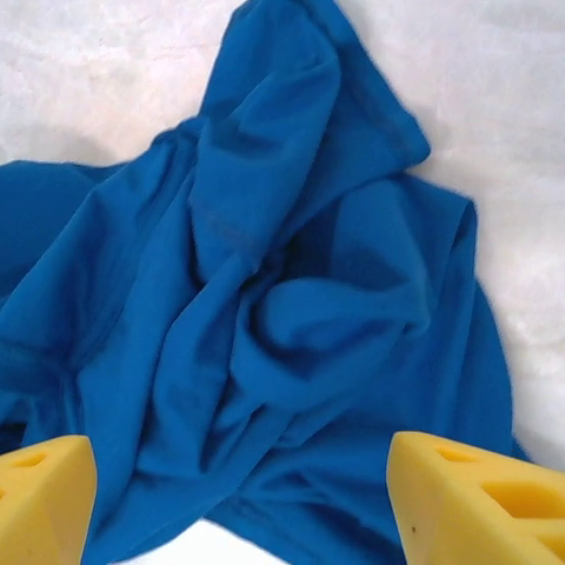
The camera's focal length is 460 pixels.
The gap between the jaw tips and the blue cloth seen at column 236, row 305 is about 11 cm.
